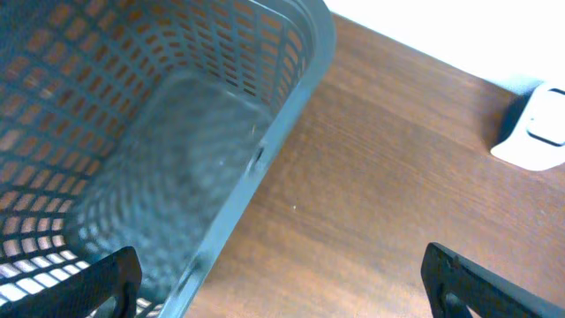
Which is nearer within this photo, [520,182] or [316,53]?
[316,53]

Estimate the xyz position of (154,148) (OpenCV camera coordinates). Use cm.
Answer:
(-22.2, -1.9, 49.2)

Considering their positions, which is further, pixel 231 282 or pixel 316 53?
pixel 231 282

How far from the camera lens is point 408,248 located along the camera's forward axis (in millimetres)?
487

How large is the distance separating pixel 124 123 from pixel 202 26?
0.699ft

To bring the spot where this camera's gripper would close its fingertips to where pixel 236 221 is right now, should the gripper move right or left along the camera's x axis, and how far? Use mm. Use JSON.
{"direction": "left", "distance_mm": 36}

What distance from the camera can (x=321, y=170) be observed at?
0.515 m

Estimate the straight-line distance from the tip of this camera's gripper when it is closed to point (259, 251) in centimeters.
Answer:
40.8

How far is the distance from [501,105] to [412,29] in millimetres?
227

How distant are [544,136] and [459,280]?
0.547 m

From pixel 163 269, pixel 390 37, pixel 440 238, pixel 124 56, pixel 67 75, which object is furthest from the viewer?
pixel 390 37

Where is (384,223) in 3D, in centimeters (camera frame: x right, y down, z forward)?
(17.5, 10.9, 49.6)

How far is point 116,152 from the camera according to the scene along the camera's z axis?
0.482 metres

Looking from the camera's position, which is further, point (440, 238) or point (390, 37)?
point (390, 37)

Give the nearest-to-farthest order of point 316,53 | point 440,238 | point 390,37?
point 316,53 < point 440,238 < point 390,37

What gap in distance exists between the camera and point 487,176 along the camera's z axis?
1.697 feet

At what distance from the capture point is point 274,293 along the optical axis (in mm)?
469

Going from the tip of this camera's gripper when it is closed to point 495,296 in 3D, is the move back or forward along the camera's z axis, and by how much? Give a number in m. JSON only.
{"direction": "back", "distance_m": 0.032}

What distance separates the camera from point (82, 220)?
46.3 cm

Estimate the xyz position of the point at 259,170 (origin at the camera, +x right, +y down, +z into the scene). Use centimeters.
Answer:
(-2.0, 0.8, 23.0)

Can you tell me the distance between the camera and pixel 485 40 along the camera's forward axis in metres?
0.490

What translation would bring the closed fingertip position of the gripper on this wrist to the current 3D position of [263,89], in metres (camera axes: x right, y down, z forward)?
(-0.031, -0.145, 0.360)

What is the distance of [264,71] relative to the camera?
407 mm

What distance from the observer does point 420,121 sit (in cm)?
53.9

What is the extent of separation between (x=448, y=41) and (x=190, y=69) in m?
0.476

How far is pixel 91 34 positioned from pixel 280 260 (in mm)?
418

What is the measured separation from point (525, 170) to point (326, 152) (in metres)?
0.369
